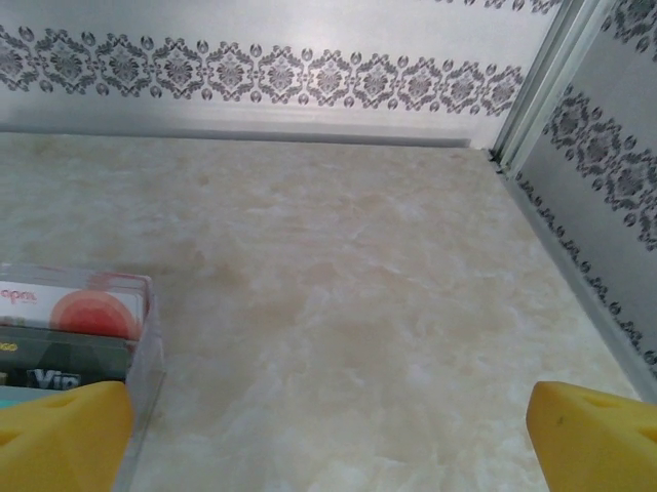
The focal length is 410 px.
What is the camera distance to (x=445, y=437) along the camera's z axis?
11.35 inches

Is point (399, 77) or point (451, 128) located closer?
point (399, 77)

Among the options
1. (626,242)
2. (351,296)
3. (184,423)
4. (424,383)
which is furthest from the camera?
(626,242)

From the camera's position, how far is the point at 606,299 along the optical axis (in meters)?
0.452

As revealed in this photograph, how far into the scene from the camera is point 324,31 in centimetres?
45.7

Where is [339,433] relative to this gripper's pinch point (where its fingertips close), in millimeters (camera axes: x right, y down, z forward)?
(7, 93, 188)

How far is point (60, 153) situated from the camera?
1.464ft

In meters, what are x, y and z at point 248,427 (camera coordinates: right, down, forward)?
(-0.055, 0.122, 0.276)

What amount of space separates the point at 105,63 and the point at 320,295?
0.362m

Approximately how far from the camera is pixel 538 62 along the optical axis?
0.508m

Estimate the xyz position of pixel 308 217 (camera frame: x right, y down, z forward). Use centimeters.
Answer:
(-2.1, -3.4, 42.7)

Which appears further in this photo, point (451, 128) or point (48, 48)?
point (451, 128)

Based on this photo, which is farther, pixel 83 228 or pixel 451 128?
pixel 451 128

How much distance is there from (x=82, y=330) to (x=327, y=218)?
0.823ft

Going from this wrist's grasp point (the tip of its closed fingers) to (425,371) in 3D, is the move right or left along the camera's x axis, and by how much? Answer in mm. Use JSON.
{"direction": "right", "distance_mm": 77}

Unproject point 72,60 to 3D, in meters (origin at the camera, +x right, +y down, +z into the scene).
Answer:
(-0.285, -0.211, 0.443)

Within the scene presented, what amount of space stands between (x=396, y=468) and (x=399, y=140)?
0.433 metres

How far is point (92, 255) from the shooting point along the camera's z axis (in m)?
0.358

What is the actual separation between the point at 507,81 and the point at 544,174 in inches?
5.31

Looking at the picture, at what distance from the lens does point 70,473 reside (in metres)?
0.073

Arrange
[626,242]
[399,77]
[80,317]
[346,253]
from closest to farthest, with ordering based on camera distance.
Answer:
1. [80,317]
2. [346,253]
3. [626,242]
4. [399,77]

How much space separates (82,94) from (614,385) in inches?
24.48

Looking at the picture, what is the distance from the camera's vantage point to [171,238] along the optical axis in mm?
384

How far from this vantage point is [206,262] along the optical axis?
369 millimetres

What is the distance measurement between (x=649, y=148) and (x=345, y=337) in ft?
1.187

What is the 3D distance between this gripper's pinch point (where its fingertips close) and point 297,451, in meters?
0.204

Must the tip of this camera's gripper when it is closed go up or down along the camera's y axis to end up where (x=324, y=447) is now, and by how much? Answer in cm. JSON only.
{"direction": "down", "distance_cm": 9.9}
